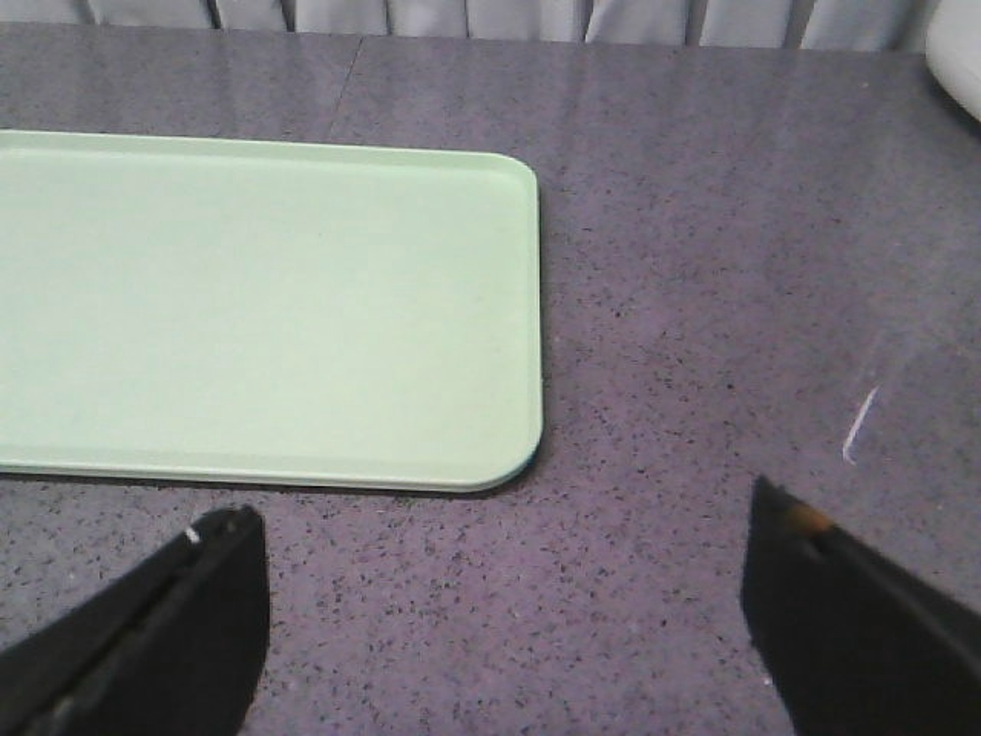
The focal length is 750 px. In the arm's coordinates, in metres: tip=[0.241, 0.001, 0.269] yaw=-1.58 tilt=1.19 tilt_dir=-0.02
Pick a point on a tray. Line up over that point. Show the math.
Tray: at (230, 310)
Going straight down, the gripper lands: below the image
Error right in the image ~ -0.135 m
Error up in the image ~ 0.239 m
Image right, in the arm's axes = (cos(yaw), sin(yaw)) = (cos(-1.58), sin(-1.58)) = (-0.009, -1.000)
Image up, in the arm's axes = (-sin(yaw), cos(yaw)) = (1.000, -0.009)
Move = error right * image right + error up * image up = -0.135 * (-0.009, -1.000) + 0.239 * (1.000, -0.009) = (0.240, 0.133) m
New position = tip + move = (0.241, 0.001) + (0.240, 0.133) = (0.481, 0.134) m
Distance to move = sqrt(0.240**2 + 0.133**2) = 0.274 m
Lined up before moving (within 0.02 m)? 0.274 >= 0.02, so no
